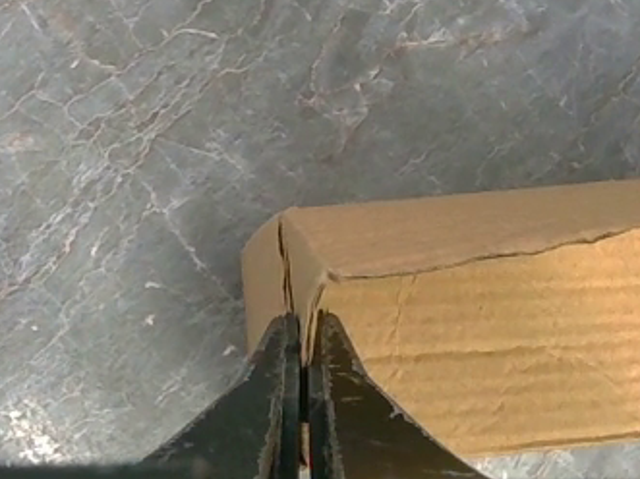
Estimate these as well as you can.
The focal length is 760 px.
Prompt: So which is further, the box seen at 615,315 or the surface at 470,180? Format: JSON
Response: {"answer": "surface at 470,180"}

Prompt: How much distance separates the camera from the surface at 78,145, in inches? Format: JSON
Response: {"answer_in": 9.2}

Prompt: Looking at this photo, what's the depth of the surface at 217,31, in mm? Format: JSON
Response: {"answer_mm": 244}

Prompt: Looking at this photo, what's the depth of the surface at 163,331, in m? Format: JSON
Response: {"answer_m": 0.234}

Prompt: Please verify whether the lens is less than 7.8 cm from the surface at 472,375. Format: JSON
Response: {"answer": false}

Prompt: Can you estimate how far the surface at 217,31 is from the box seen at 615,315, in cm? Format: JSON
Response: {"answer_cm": 14.8}

